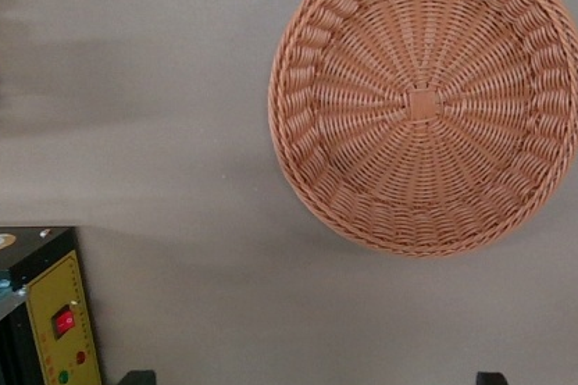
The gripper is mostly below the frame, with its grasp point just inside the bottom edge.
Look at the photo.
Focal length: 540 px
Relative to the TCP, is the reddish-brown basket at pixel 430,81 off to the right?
yes
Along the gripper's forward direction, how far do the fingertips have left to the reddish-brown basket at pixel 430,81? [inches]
15.3 inches
